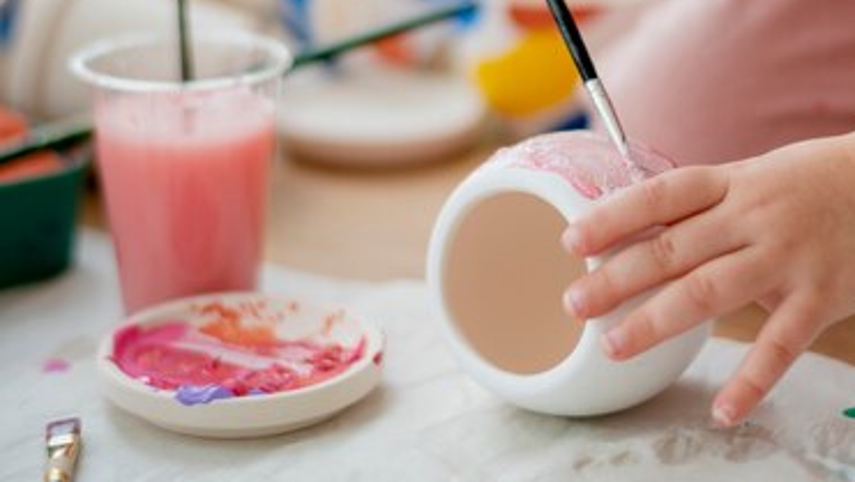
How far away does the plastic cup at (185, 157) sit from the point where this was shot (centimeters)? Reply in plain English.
Looks like 104.6 centimetres.
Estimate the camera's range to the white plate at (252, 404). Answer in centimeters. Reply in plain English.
The white plate at (252, 404) sits about 94.0 centimetres away.
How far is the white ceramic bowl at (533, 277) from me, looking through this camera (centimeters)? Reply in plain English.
Estimated at 97.8 centimetres.
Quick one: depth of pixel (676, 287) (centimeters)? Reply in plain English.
That's 89.0 centimetres.
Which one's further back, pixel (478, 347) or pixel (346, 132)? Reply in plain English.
Pixel (346, 132) is more distant.
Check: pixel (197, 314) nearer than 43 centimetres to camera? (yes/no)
No.
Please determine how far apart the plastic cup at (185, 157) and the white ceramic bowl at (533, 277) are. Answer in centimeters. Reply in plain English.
Around 16.4 centimetres, point to point.
